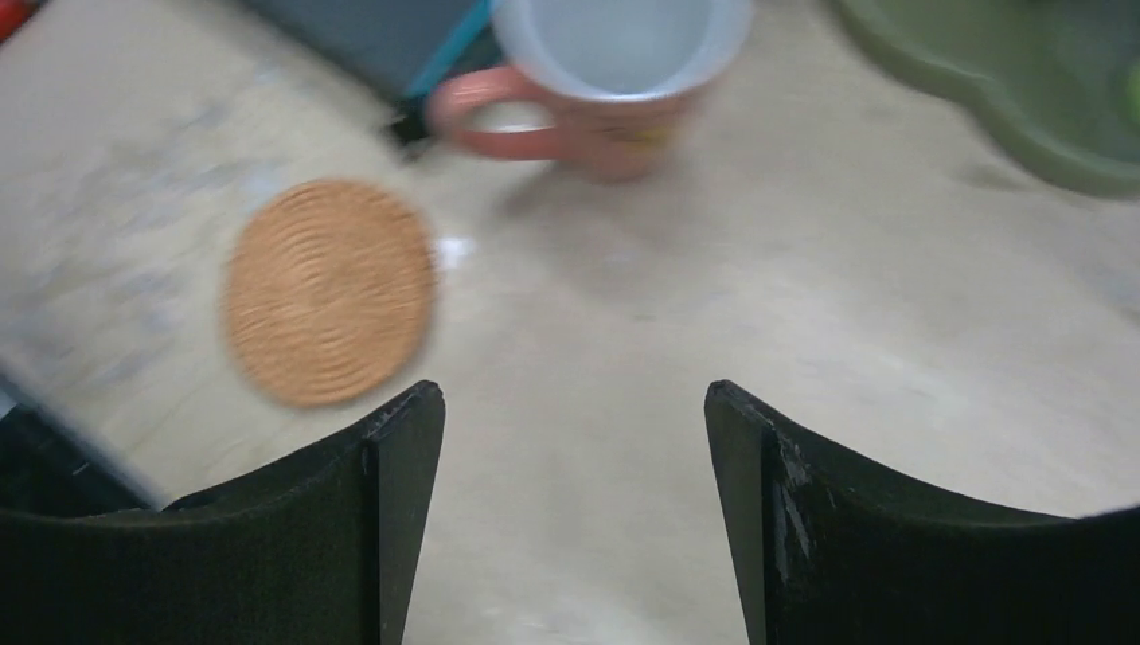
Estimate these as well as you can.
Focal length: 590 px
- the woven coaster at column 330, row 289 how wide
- That'd be about 4.2 inches.
